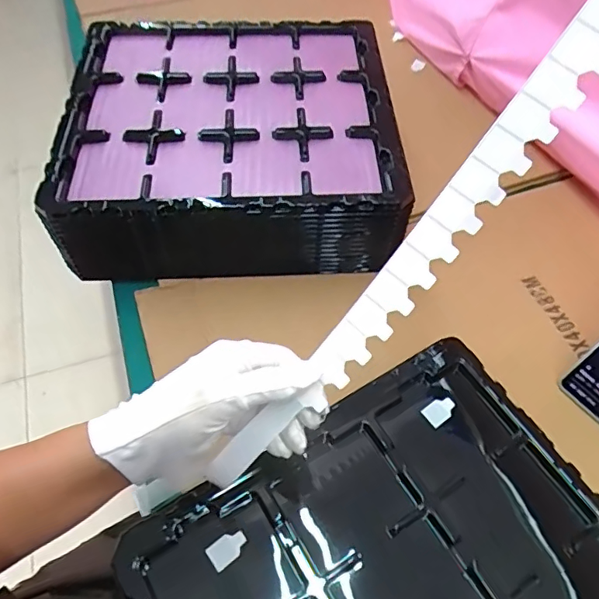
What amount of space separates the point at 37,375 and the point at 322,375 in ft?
4.151

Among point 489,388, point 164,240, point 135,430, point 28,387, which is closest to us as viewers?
point 135,430

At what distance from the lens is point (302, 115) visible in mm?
603

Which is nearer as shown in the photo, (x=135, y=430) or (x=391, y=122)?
(x=135, y=430)

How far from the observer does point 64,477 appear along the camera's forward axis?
32.6cm

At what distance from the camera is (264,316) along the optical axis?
0.626 m

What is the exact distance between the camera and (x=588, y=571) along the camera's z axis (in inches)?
15.33

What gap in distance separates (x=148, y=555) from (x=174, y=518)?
0.029 meters

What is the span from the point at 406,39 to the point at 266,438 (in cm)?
78.5

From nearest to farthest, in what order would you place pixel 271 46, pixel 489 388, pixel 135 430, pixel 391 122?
pixel 135 430 → pixel 489 388 → pixel 391 122 → pixel 271 46

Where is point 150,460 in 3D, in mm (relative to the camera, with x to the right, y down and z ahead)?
(-95, 102, 328)

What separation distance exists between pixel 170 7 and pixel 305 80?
46.0 cm

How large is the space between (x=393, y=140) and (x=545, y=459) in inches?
14.38

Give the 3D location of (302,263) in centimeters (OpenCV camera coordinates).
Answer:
(0.4, -4.1, 59.0)

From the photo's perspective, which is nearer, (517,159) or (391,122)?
(517,159)

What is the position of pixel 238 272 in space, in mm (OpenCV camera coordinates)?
(-71, -31, 600)

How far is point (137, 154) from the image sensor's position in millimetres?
580

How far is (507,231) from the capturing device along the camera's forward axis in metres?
0.608

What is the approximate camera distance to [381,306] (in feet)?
1.054

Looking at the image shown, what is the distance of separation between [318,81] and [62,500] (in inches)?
21.10

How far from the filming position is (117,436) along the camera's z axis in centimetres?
32.0

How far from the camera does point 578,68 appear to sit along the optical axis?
0.265m

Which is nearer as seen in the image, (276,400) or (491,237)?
(276,400)
